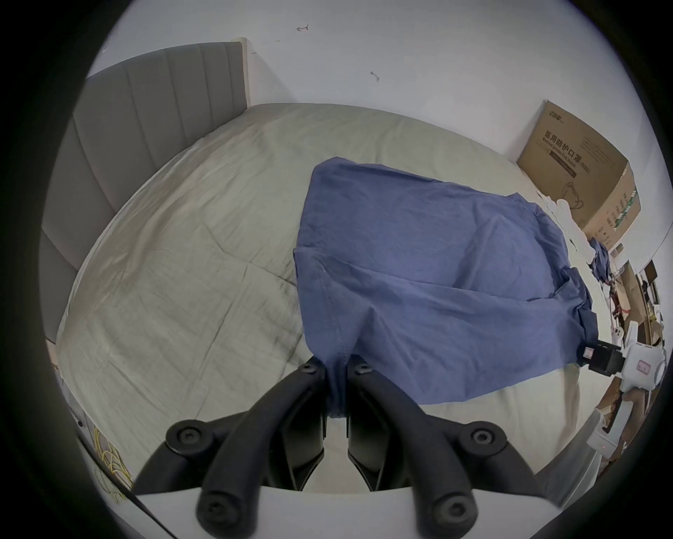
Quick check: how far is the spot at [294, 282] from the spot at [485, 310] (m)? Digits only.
0.222
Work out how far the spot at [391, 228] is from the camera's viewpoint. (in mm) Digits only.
255
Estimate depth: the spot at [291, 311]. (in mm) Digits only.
184
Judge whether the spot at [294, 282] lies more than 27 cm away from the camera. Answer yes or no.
No
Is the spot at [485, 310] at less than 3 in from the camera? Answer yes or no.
No
